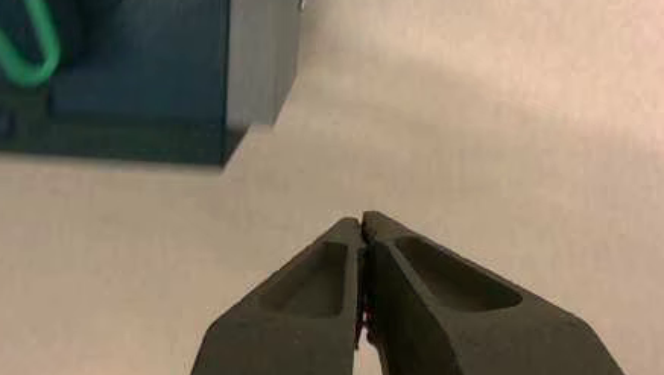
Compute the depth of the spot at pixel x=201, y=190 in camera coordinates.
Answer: 235 mm.
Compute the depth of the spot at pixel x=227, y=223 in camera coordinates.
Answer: 239 mm.
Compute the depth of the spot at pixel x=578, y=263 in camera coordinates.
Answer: 241 mm.
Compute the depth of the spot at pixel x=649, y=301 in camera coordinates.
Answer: 245 mm.
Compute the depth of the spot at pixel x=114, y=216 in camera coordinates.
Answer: 238 mm.
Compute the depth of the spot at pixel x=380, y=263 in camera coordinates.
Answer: 119 mm.
